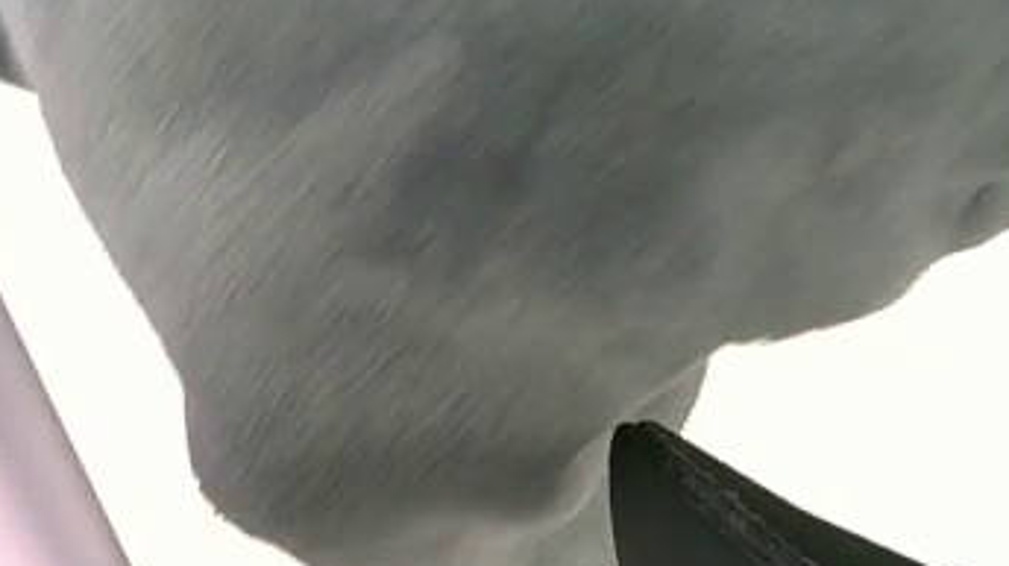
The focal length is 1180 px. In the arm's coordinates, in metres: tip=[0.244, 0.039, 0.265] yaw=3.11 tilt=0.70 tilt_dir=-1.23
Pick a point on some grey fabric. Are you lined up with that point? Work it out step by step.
Grey fabric: pixel (579, 36)
Spot straight below the gripper: (309, 440)
Offset right in the picture: about 0.034 m
Offset up in the picture: about 0.050 m
Picture right, in the arm's axes = (cos(yaw), sin(yaw)) = (cos(3.11), sin(3.11)) = (-1.000, 0.032)
Picture up, in the arm's axes = (-sin(yaw), cos(yaw)) = (-0.032, -1.000)
Move = offset right * picture right + offset up * picture up = 0.034 * (-1.000, 0.032) + 0.050 * (-0.032, -1.000) = (-0.036, -0.049) m
Target = tip + move = (0.244, 0.039) + (-0.036, -0.049) = (0.208, -0.010) m
Distance to move = sqrt((-0.036)^2 + (-0.049)^2) = 0.061 m
Lined up (within 0.02 m)? 0.061 >= 0.02, so no
